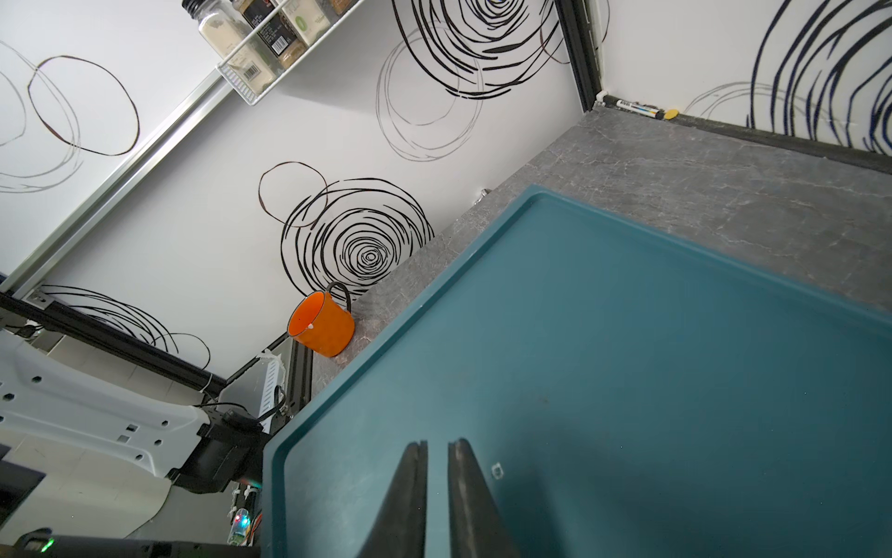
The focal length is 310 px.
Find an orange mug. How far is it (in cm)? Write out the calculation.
Position in the image: (320, 324)
Edges: (303, 301), (352, 334)
Apparent size = sqrt((352 - 303)^2 + (334 - 301)^2) = 59 px
Actual size: about 10.9 cm
Depth = focal length * actual size / apparent size = 310 * 10.9 / 59 = 57.3 cm
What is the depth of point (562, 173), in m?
0.522
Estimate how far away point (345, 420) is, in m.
0.149
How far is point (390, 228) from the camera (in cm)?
66.2
